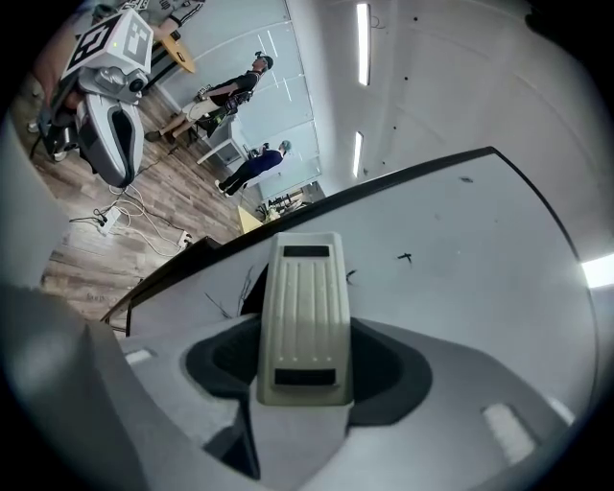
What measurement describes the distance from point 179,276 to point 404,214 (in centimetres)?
31.0

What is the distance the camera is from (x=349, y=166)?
4.64 metres

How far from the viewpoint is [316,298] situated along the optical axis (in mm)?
87

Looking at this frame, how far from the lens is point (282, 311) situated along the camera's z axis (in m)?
0.08

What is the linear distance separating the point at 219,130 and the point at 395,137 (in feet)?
12.97

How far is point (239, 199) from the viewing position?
10.645 ft

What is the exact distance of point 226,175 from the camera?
10.233ft

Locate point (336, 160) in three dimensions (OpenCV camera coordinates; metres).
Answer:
(1.143, -3.140, 4.964)

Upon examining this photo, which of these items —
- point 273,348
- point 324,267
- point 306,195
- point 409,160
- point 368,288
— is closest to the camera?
point 273,348

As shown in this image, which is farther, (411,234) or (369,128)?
(369,128)

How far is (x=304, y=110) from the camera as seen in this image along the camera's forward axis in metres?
2.94

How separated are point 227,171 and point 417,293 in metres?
4.27

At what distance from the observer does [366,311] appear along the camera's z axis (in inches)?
4.26

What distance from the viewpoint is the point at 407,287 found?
107 millimetres

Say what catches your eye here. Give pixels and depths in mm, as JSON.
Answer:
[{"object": "eraser", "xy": [304, 307], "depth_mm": 85}]

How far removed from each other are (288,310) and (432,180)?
227 mm

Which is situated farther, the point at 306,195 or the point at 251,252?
the point at 306,195

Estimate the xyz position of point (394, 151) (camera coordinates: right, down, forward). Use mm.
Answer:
(2155, -2229, 2842)
